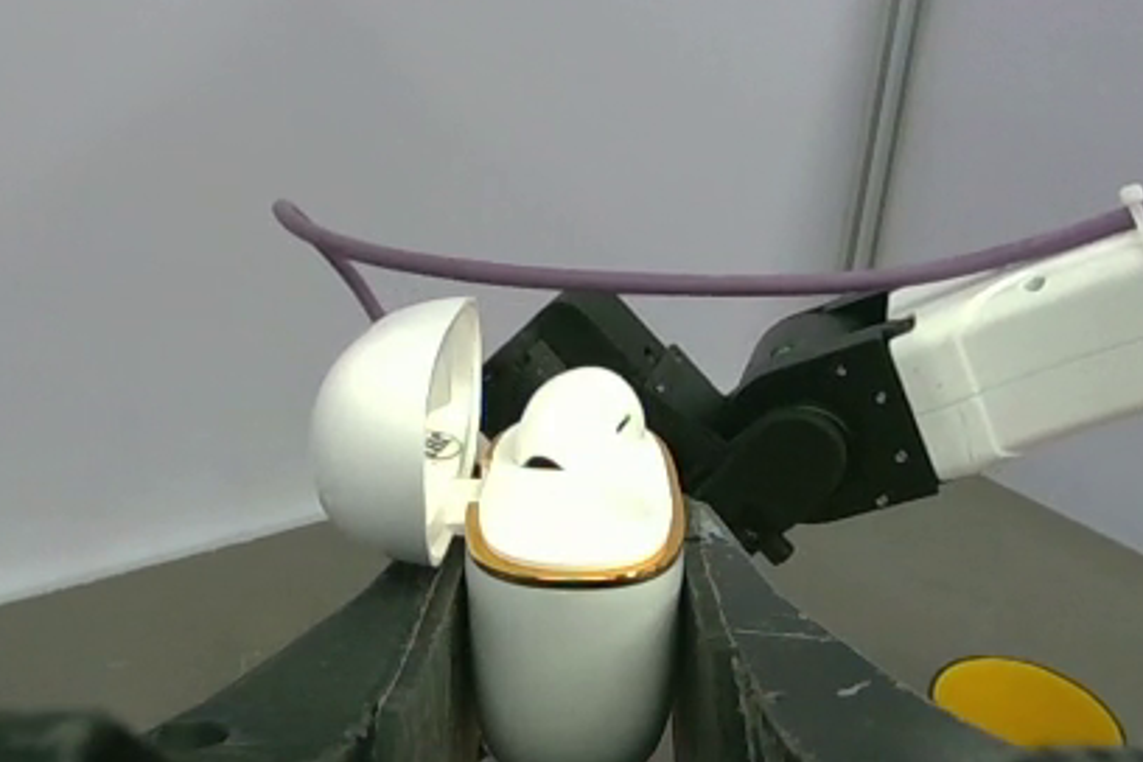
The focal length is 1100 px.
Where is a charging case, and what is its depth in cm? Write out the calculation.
Location: (564, 511)
Edges: (384, 317), (666, 721)
Apparent size = √((666 − 384)² + (721 − 317)²) = 493 px
True size ≈ 5.2 cm
Depth = focal length × true size ÷ apparent size = 1100 × 5.2 ÷ 493 = 11.6 cm
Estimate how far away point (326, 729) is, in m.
0.076
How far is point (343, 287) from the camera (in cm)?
77.1
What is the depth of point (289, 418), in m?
0.784
